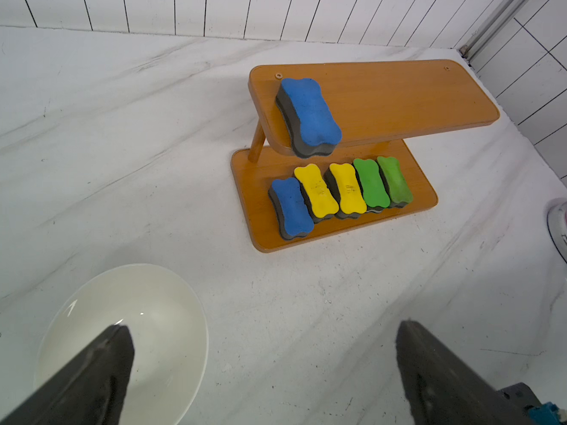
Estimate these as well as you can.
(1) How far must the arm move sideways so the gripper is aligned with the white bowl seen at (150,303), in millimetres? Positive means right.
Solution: -97
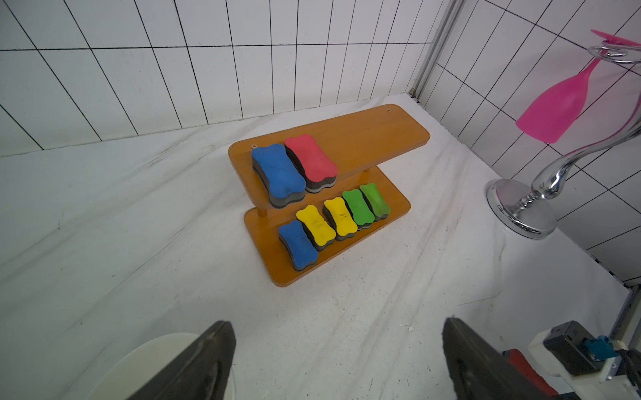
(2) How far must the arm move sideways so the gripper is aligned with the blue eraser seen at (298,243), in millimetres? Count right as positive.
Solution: -48
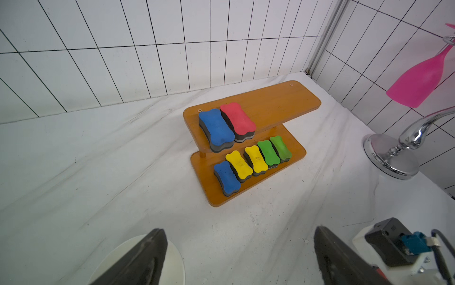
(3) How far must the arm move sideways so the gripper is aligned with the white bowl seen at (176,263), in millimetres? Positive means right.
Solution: -86
